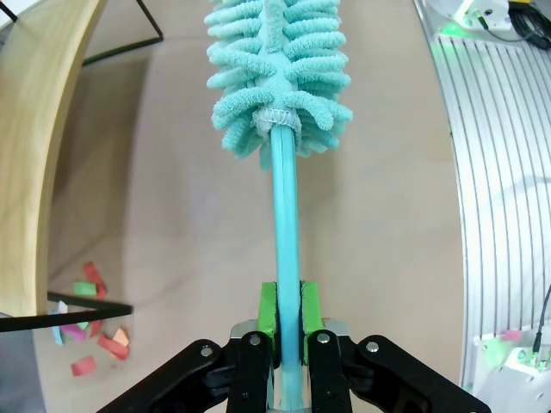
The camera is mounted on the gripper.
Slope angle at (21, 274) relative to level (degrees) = 1
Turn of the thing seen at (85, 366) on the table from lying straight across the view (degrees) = 31
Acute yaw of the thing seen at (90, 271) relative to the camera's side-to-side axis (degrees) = 53
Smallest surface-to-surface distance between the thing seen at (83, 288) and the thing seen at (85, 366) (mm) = 86
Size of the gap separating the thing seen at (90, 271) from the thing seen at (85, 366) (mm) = 86
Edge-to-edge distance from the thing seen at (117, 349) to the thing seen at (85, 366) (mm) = 25
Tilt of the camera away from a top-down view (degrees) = 14
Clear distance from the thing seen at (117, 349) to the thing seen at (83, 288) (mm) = 53
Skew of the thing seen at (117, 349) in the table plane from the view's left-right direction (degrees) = 20
